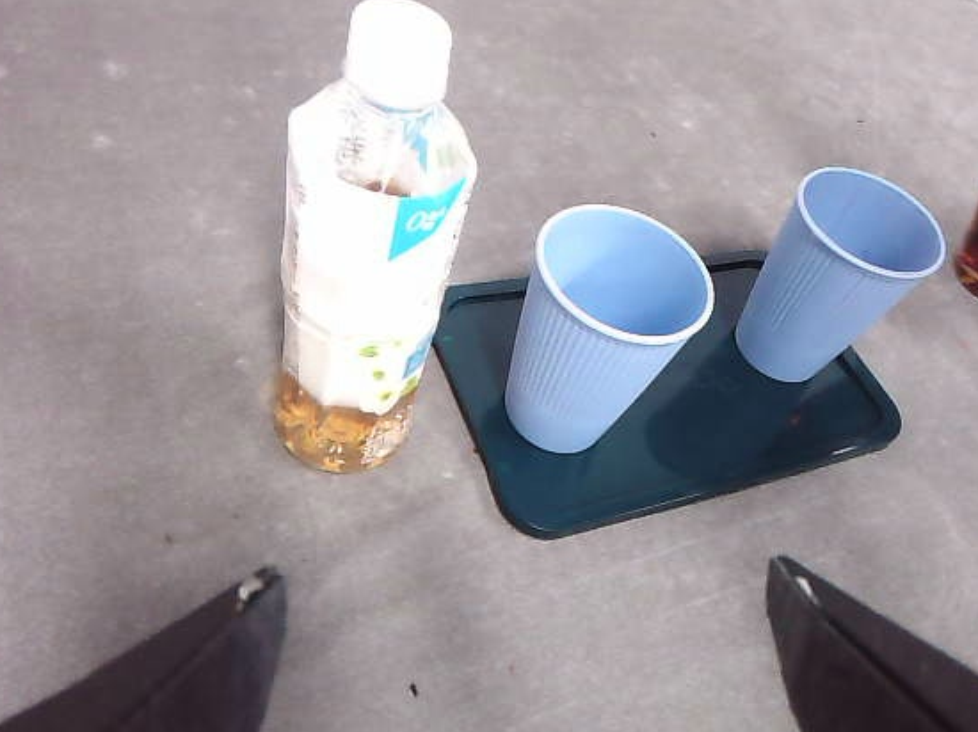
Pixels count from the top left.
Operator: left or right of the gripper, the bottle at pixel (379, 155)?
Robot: Pretty sure it's left.
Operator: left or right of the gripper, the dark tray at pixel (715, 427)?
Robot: Pretty sure it's right.
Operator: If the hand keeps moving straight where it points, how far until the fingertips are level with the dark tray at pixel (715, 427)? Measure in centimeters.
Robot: It's 31.4 centimeters.
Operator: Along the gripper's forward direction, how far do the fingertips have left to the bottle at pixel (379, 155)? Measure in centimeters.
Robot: 15.7 centimeters ahead.
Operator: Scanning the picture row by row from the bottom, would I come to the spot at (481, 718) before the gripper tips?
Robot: Yes.
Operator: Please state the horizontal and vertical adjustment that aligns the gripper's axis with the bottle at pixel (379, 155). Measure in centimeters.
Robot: To center the bottle at pixel (379, 155) on the tool axis, the gripper moves 4.8 centimeters to the left and 5.2 centimeters up.
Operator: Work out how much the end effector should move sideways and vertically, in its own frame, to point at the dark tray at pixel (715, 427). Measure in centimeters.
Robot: Go 10.4 centimeters to the right and 10.7 centimeters down.
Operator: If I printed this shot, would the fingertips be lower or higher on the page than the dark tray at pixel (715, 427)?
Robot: The fingertips are lower in the shot.
